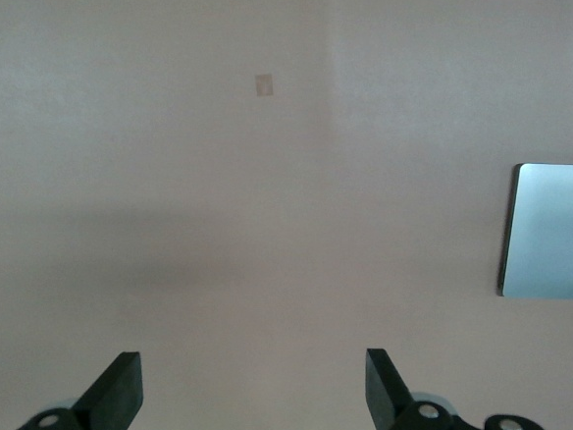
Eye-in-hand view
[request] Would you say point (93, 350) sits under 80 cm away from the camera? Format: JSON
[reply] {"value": true}
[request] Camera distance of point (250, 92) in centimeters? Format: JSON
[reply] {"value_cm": 53.8}
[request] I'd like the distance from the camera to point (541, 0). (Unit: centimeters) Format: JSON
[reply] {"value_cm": 52.6}
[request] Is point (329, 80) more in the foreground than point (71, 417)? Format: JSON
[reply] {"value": false}
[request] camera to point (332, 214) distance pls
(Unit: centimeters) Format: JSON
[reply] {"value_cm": 57.4}
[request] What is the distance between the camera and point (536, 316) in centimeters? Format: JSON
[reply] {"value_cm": 61.5}
